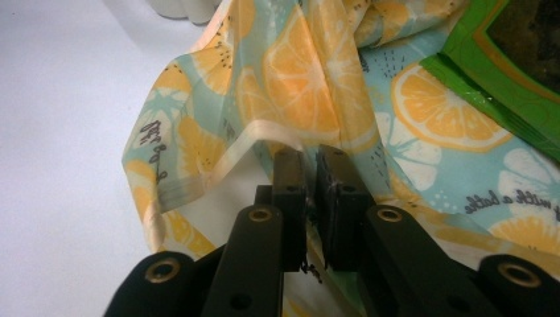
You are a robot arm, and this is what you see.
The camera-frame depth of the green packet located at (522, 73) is 10.1cm.
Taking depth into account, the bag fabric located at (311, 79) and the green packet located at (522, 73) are 7.6cm apart.
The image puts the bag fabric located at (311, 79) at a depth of 9.6cm.
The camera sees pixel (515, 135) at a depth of 11.4cm.
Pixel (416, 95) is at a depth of 12.7cm.
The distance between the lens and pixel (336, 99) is 9.0cm.
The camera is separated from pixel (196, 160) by 9.9cm.
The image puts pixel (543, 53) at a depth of 9.5cm.
